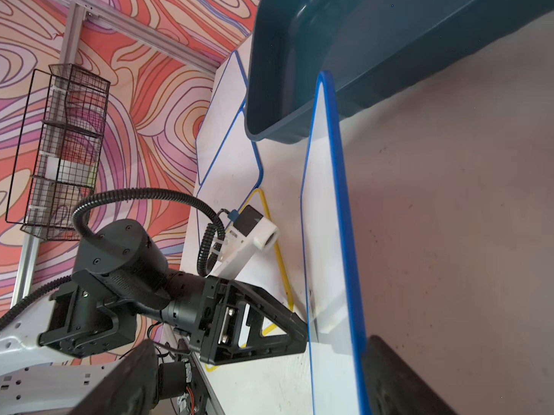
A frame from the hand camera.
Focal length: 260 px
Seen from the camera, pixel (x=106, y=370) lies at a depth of 45.1cm.
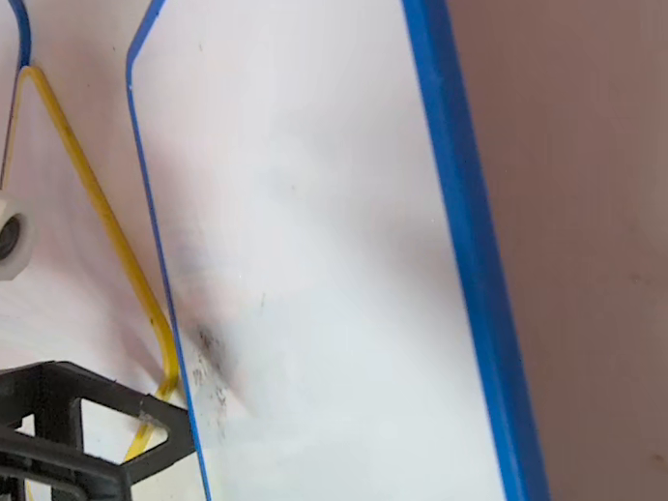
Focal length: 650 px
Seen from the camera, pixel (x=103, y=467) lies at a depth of 21.0cm.
